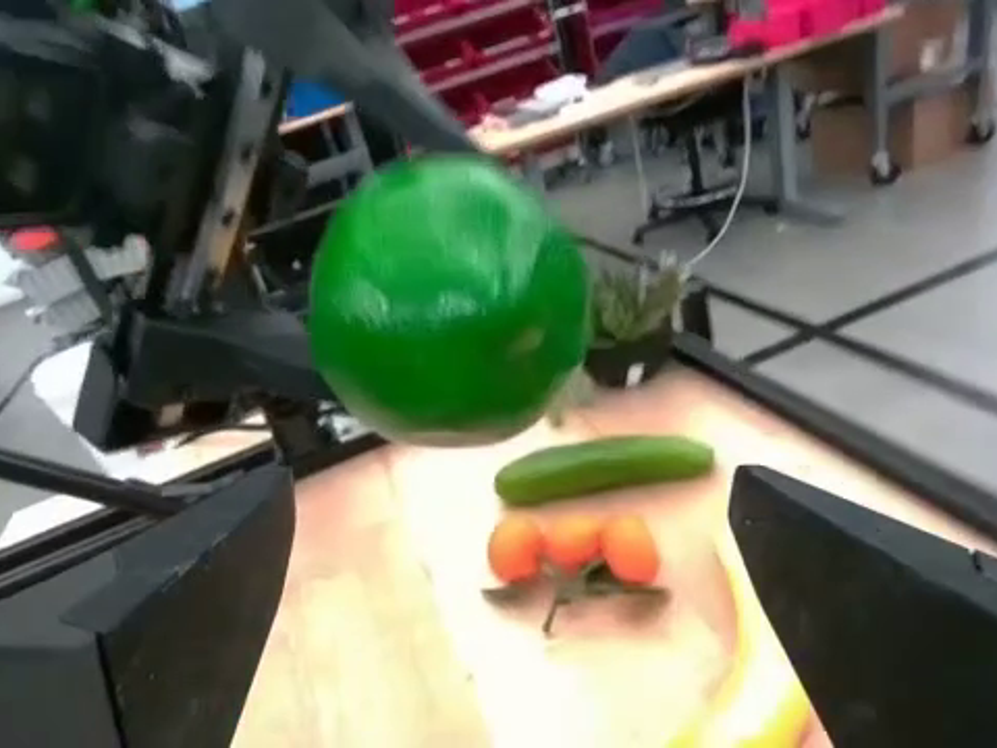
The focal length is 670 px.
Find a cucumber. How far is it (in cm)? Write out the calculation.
Position in the image: (605, 468)
Opposite edges: (496, 483), (711, 448)
Size in pixels = √((711 - 496)² + (483 - 448)²) = 218 px
Physical size ≈ 16.2 cm
Depth = focal length × physical size / size in pixels = 670 × 16.2 / 218 = 49.8 cm
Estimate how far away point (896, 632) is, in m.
0.072
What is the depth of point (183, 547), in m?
0.075
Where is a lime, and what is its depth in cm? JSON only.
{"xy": [449, 304], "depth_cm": 12.3}
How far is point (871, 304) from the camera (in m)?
2.201
